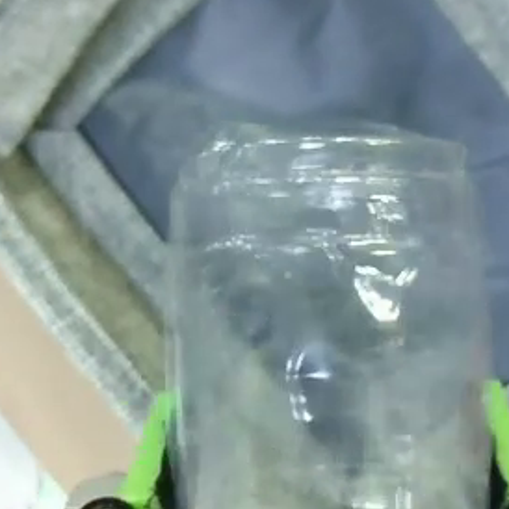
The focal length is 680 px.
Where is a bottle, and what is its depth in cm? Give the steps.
Pixel: (324, 340)
Opposite edges: (172, 387), (482, 393)
Apparent span = sqrt((482 - 172)^2 + (393 - 387)^2) = 310 px
True span: about 5.3 cm
Depth = focal length * true span / apparent span = 680 * 5.3 / 310 = 11.6 cm
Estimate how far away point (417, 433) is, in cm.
10.6
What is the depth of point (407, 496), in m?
0.10
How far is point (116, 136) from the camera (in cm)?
30.3
